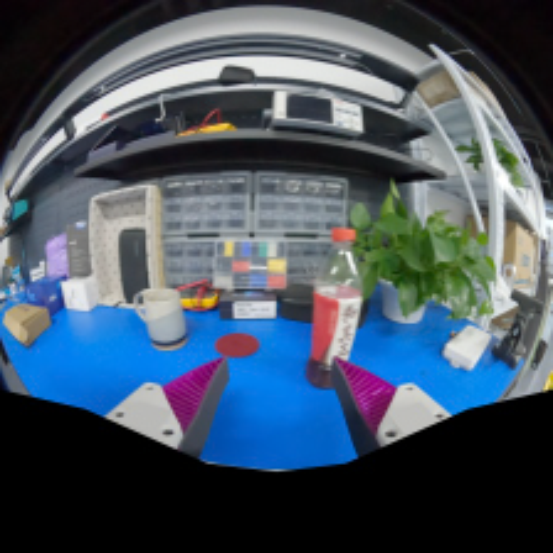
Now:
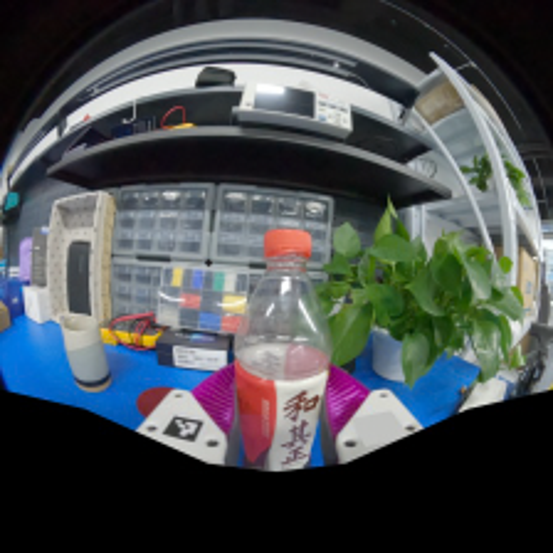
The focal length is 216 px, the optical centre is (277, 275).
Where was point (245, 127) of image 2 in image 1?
[277, 129]
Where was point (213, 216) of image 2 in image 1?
[253, 197]
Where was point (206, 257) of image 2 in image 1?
[249, 231]
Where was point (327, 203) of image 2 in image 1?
[343, 184]
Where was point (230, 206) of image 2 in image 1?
[266, 189]
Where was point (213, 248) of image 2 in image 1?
[255, 223]
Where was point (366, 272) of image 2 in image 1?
[374, 240]
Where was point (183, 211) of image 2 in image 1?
[226, 195]
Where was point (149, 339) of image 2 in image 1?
[208, 301]
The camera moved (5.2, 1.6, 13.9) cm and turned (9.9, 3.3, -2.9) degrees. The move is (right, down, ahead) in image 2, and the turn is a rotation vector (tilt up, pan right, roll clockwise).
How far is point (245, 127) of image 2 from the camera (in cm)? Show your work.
Match in image 1: (277, 129)
Lens distortion: too large to triangulate
Depth ≈ 33.6 cm
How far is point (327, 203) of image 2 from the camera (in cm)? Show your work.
Match in image 1: (343, 184)
Lens distortion: too large to triangulate
Depth ≈ 50.4 cm
